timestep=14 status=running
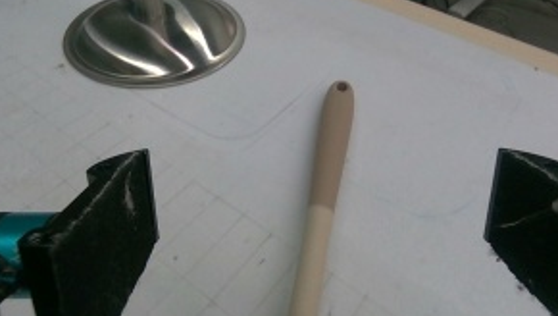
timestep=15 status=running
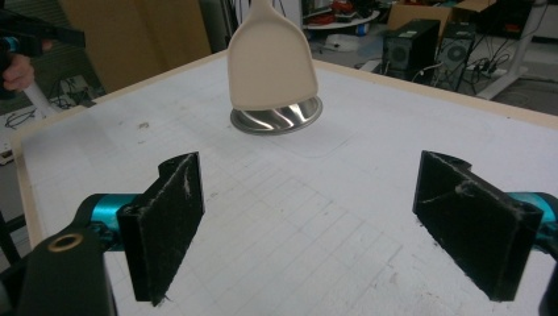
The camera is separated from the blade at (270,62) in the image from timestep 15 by 38.2 centimetres.
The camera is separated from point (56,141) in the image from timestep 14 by 26.5 centimetres.
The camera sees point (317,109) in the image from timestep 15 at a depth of 43.8 centimetres.
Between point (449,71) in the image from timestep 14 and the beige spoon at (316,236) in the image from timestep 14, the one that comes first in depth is the beige spoon at (316,236) in the image from timestep 14.
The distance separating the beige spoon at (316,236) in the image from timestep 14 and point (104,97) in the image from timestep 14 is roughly 18.4 centimetres.
